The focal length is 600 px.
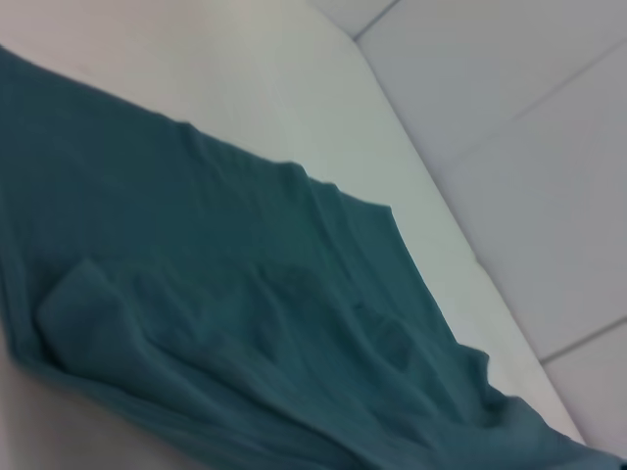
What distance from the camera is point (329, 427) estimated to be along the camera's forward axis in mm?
381

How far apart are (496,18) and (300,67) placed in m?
0.460

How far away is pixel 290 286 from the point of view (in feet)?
1.529

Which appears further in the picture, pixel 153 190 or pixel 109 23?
pixel 109 23

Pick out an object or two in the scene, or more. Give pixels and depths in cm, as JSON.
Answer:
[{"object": "blue shirt", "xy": [226, 324], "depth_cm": 37.5}]

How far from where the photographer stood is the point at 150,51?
531 millimetres

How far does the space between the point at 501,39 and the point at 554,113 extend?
18.7 centimetres

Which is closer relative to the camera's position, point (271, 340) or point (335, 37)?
point (271, 340)

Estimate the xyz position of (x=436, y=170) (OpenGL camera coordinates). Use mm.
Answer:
(242, 128, -1120)

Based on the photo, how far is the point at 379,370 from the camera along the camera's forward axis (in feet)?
1.570

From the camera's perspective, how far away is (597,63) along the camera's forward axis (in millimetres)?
989

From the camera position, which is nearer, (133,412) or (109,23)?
(133,412)

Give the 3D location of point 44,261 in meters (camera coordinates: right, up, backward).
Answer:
(-0.132, -0.012, -0.302)

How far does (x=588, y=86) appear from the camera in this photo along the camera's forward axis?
98.9cm

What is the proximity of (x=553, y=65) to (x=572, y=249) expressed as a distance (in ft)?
1.068

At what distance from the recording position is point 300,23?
1.020 m

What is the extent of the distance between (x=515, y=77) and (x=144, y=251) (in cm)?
89.6

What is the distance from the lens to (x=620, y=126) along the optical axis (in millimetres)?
946
